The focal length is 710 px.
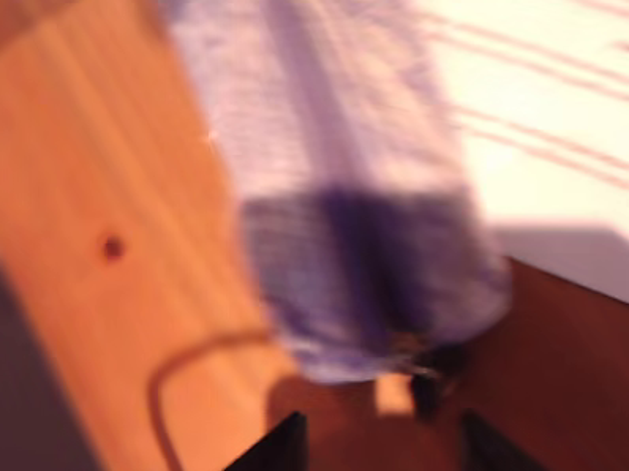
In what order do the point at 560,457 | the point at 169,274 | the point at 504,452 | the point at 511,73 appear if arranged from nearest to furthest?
the point at 504,452 < the point at 560,457 < the point at 511,73 < the point at 169,274

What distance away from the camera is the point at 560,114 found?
18.9cm

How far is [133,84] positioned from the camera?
229mm

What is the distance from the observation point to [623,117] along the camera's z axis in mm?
184

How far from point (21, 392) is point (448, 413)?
0.425ft

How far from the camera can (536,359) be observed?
0.589 feet

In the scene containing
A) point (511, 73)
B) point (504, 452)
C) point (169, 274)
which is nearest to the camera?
point (504, 452)

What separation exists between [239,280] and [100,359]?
0.049 metres

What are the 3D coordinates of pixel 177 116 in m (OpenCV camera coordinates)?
(-0.041, -0.036, 0.223)

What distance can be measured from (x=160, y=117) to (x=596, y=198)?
0.129 meters

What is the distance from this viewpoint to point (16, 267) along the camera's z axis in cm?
23.0

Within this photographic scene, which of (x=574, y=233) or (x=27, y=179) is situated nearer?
(x=574, y=233)

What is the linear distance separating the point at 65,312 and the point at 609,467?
16.1 cm

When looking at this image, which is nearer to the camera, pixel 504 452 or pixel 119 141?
pixel 504 452

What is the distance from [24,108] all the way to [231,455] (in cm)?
12.8

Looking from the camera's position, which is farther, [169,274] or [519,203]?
[169,274]

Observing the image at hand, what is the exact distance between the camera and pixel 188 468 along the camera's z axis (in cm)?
20.2

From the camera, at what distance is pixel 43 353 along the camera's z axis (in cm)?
22.2

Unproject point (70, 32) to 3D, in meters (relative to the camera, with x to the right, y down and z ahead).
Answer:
(-0.076, -0.063, 0.238)

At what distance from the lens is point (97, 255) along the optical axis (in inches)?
8.76

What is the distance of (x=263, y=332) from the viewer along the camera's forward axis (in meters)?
0.203

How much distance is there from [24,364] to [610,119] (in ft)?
0.603

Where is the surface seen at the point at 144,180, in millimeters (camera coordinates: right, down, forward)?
(-51, -16, 222)
